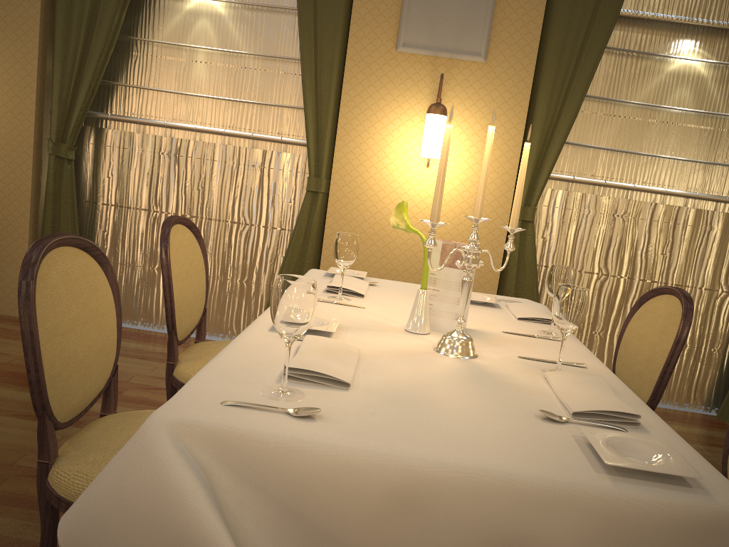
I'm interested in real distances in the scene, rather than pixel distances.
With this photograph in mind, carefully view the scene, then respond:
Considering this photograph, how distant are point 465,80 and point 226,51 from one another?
4.85 ft

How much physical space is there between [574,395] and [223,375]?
30.3 inches

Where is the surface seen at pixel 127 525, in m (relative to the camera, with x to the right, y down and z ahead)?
(-0.37, 0.40, 0.99)

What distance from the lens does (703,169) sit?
3.84m

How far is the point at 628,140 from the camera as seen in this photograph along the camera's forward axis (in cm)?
385

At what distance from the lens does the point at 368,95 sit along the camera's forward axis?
369cm

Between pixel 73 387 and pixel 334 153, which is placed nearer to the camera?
pixel 73 387

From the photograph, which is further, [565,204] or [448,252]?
[565,204]

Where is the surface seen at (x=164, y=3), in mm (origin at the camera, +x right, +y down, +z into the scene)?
(-1243, -1671, 3915)

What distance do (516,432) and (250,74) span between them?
10.9 ft

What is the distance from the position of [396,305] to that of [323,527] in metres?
1.21

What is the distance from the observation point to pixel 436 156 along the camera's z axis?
11.2ft

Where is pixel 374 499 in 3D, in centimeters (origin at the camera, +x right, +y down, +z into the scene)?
(2, 37, 102)

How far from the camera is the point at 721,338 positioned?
3.93 m

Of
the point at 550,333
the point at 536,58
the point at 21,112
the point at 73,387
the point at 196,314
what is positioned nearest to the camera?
the point at 73,387

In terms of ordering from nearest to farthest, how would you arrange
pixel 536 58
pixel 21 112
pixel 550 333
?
pixel 550 333 → pixel 536 58 → pixel 21 112

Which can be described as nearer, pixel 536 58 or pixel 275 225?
pixel 536 58

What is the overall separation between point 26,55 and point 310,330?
10.4ft

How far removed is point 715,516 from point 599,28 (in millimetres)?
3214

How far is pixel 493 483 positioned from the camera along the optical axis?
1.01 metres

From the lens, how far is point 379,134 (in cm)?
372

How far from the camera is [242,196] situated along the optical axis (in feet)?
13.1

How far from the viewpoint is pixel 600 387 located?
4.81ft
